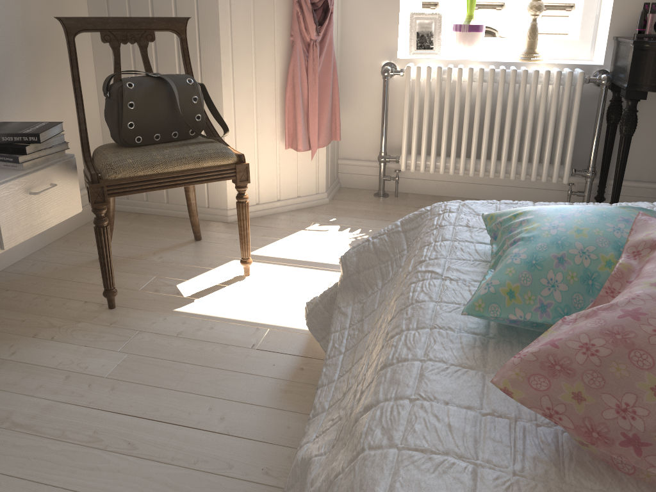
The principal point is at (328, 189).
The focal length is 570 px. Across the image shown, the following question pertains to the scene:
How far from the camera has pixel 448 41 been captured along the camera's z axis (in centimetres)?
296

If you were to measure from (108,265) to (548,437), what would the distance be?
1496 mm

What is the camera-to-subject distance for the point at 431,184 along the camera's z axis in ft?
9.67

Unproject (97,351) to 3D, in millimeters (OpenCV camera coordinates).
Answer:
(-653, 459, 1598)

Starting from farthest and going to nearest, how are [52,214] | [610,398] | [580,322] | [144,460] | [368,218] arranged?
[368,218] → [52,214] → [144,460] → [580,322] → [610,398]

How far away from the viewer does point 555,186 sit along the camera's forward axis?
280cm

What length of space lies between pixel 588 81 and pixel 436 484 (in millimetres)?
2391

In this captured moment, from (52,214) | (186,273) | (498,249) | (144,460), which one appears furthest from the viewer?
(186,273)

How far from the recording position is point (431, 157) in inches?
109

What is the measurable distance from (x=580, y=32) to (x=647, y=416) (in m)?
2.65

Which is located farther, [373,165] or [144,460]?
[373,165]

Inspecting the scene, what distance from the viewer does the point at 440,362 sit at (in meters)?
0.73

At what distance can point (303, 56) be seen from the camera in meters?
2.50

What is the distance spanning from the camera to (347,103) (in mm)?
2944

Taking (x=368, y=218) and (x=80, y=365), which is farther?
(x=368, y=218)

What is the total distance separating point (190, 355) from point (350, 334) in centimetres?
60

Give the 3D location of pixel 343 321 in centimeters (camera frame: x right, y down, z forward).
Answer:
(3, 30, 126)

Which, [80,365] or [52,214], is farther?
[52,214]

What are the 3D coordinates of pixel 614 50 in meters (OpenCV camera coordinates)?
(1.29, -0.63, 2.55)

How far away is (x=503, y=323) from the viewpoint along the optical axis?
30.7 inches

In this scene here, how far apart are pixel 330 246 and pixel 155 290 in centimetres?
72

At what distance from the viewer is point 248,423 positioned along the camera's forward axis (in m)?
1.33

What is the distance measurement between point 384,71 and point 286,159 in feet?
2.10
